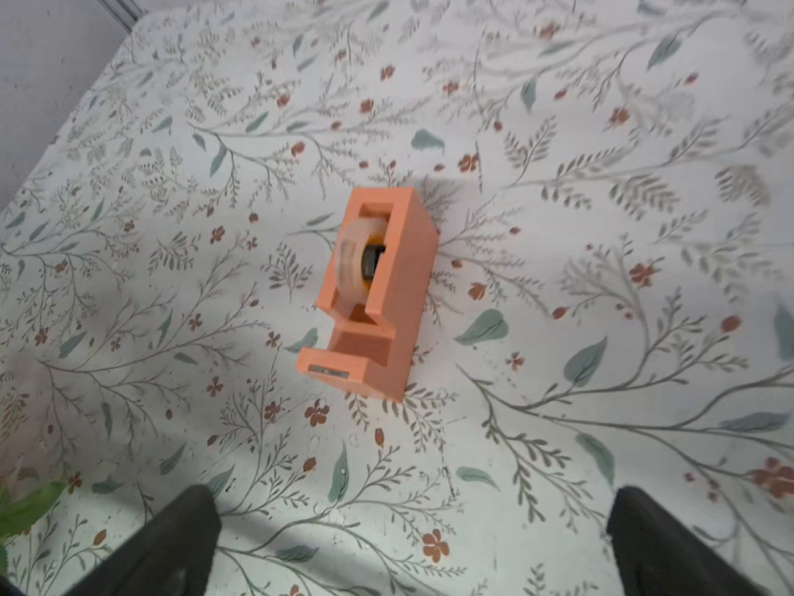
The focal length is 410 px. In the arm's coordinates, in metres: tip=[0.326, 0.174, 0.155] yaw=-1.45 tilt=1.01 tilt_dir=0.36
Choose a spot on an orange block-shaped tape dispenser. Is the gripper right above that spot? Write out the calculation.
Orange block-shaped tape dispenser: pixel (365, 361)
Going straight down, the gripper lands at: (514, 518)
Error right in the image ≈ -0.061 m
Error up in the image ≈ 0.066 m
Image right, in the arm's axes = (cos(yaw), sin(yaw)) = (cos(-1.45), sin(-1.45)) = (0.121, -0.993)
Image up, in the arm's axes = (-sin(yaw), cos(yaw)) = (0.993, 0.121)
Move = error right × image right + error up × image up = -0.061 × (0.121, -0.993) + 0.066 × (0.993, 0.121) = (0.058, 0.069) m
Target = tip + move = (0.326, 0.174) + (0.058, 0.069) = (0.384, 0.243) m
Length of the move = √(0.058² + 0.069²) = 0.090 m
Lined up (within 0.02 m)? 0.090 ≥ 0.02, so no
